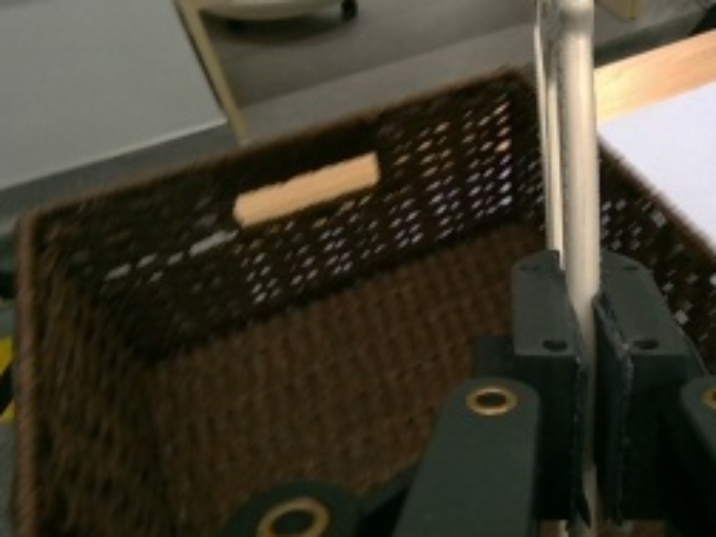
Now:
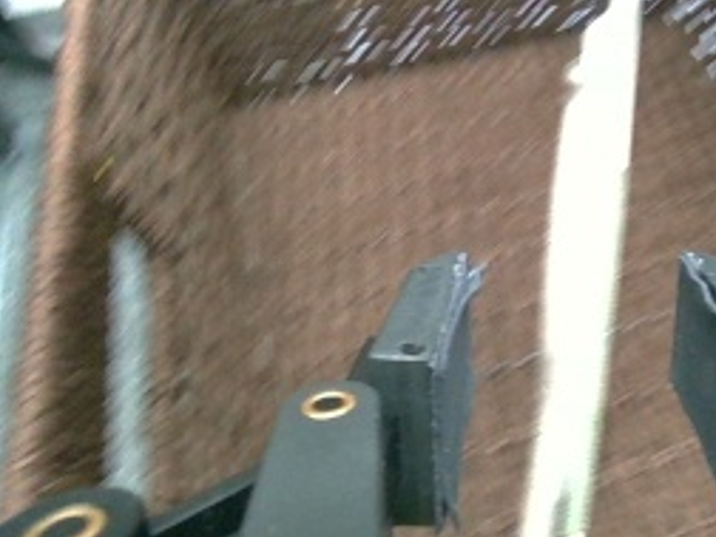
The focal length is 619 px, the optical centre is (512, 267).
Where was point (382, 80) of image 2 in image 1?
[280, 321]
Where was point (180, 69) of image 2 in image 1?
[103, 365]
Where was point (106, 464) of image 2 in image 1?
out of view
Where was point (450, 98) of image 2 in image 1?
[342, 325]
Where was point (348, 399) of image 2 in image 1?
on the gripper
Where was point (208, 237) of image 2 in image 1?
[144, 512]
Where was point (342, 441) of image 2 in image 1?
on the gripper
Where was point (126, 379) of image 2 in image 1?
out of view
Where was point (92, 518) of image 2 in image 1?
on the gripper
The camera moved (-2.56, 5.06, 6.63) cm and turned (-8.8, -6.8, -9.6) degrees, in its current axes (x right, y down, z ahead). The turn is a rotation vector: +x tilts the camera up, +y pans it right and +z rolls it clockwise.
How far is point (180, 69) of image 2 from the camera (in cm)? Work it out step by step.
Same point in image 1: (103, 365)
Lens distortion: small
Without the rotation = (103, 365) rotated by (8.8, 6.8, 9.6) degrees = (200, 208)
Disparity in y = 208 - 69 = 139 px
Pixels from centre = 208 - 267 = -59 px
Depth = (focal length * move down - pixels from centre * move ahead) / disparity = (619 * 5.06 - (-59) * 6.63) / 139 = (3132.14 - (-391.17)) / 139 = 3523.31 / 139 = 25.3 cm
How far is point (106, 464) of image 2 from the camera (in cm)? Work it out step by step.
Same point in image 1: out of view, so can't triangulate
Depth ≈ 13.4 cm
